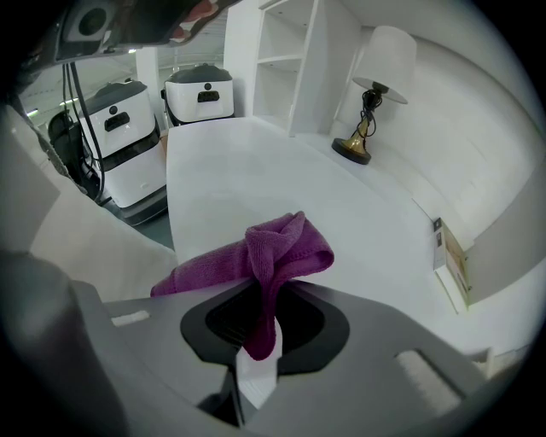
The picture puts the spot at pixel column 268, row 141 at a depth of 0.34 m.
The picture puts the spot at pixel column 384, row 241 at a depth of 0.17 m.
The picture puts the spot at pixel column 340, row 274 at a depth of 0.14 m.
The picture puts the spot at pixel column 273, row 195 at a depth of 0.20 m.
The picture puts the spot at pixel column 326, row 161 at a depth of 0.31 m.
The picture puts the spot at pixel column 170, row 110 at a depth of 0.67 m.
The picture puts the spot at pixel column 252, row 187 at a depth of 0.21 m.
